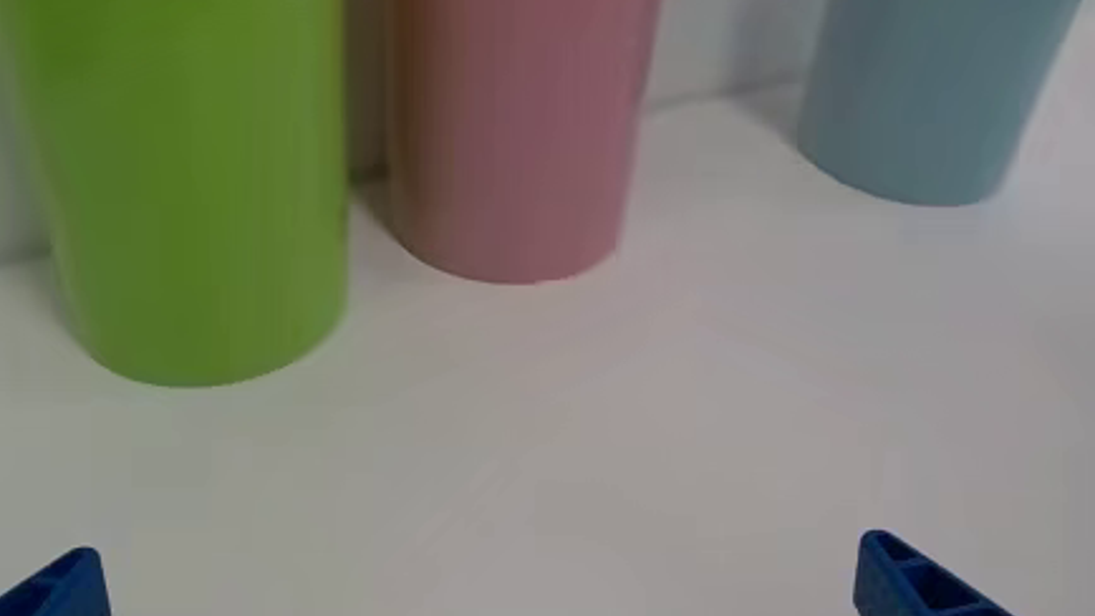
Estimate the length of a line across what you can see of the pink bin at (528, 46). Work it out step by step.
Physical span ≈ 14.6 cm
Edge pixels: (384, 28), (648, 72)
Apparent span = √((648 − 384)² + (72 − 28)²) = 268 px
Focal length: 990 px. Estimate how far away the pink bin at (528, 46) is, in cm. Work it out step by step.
Distance = focal length × physical span ÷ apparent span = 990 × 14.6 ÷ 268 = 53.9 cm
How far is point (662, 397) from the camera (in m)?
0.510
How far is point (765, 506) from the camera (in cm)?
44.6
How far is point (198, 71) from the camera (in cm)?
40.1
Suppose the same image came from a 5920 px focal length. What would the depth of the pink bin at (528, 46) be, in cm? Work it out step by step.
Distance = focal length × physical span ÷ apparent span = 5920 × 14.6 ÷ 268 = 322.5 cm
